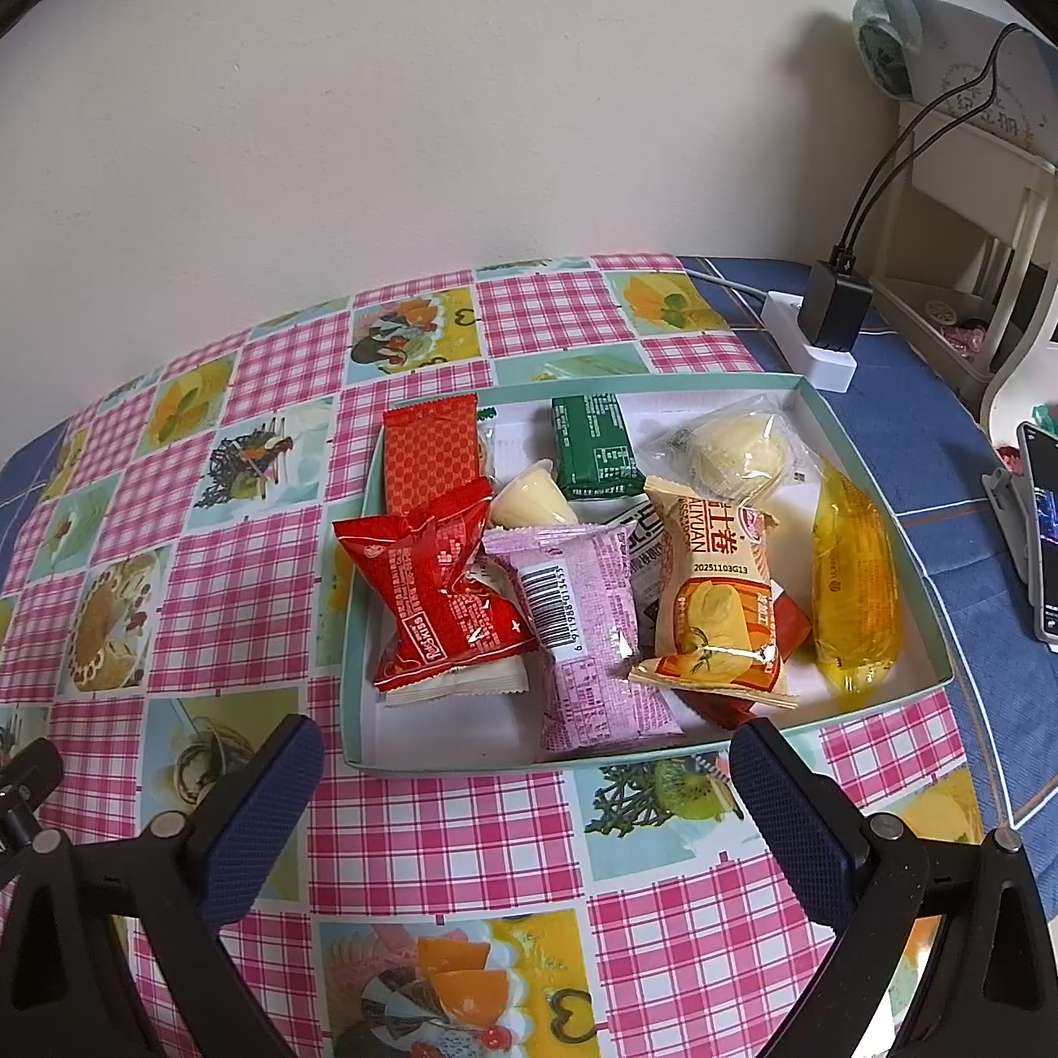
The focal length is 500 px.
Q: If the aim is to nudge the yellow packet seen at (852, 570) so it ends up further from the green packet seen at (593, 448), should the gripper contact the yellow packet seen at (852, 570) on its left or right side from the camera's perspective?
A: Left.
Q: Would a right-to-left scan of this photo reach the red pouch before the orange-yellow packet seen at (718, 603)?
A: No.
Q: If the photo were read like a map with north at the top, which of the pink packet seen at (583, 627) or the black charger would be further north?
A: The black charger.
Q: With +z pointing forward from the camera, does the green packet seen at (593, 448) have the lesser z coordinate compared with the orange-yellow packet seen at (718, 603)?
A: No.
Q: A rope from the camera is just long enough to reach the orange-yellow packet seen at (718, 603). Would it reach the black charger too?
A: No.
Q: After a pan to centre the orange-yellow packet seen at (718, 603) that stops halfway, on which side of centre does the orange-yellow packet seen at (718, 603) remain, left or right?
A: Right.
